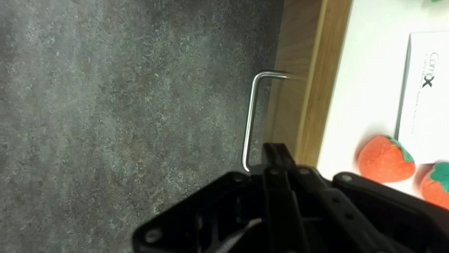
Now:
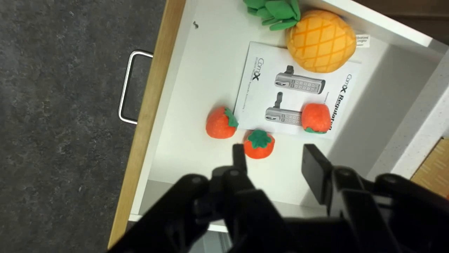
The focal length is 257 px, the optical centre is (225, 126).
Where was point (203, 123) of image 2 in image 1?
[351, 162]
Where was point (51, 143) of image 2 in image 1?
[146, 203]
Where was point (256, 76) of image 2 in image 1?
[427, 81]
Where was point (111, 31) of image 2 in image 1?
[193, 84]
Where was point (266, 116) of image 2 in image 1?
out of view
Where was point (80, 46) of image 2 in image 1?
[166, 104]
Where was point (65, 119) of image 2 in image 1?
[157, 178]
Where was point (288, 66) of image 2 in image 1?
out of view
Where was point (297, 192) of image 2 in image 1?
out of view
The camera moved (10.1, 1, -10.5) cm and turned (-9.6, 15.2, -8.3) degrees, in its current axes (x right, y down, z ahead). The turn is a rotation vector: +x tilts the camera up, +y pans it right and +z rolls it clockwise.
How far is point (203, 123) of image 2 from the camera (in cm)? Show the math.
Same point in image 1: (351, 162)
Lens distortion: small
Without the rotation = (351, 162) rotated by (9.6, -15.2, 8.3) degrees = (271, 129)
Shift in x = 271 - 203 = 68 px
Pixels from centre = 271 - 225 = 46 px
Depth = (focal length * move right - pixels from centre * move ahead) / shift = (257 * 10.1 - 46 * (-10.5)) / 68 = (2595.7 - (-483)) / 68 = 3078.7 / 68 = 45.3 cm
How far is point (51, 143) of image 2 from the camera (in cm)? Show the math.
Same point in image 1: (146, 203)
Lens distortion: small
Without the rotation = (146, 203) rotated by (9.6, -15.2, 8.3) degrees = (58, 146)
Shift in x = 58 - 51 = 7 px, too small to triangulate
Estimated depth: about 114.6 cm
